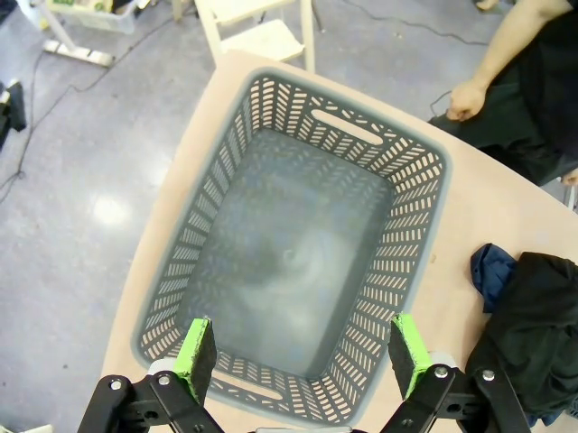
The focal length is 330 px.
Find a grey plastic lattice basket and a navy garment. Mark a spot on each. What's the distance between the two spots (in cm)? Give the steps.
Grey plastic lattice basket: pixel (305, 230), depth ≈ 40.5 cm
Navy garment: pixel (492, 265), depth ≈ 41.2 cm
Difference in the image plane ≈ 28.2 cm
Depth difference = 41.2 − 40.5 = 0.7 cm
Total distance = √(difference in the image plane² + depth difference²) = √(28.2² + 0.7²) = 28.2 cm
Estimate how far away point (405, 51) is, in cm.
144.8
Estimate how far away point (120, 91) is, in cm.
126.7
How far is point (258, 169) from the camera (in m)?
0.41
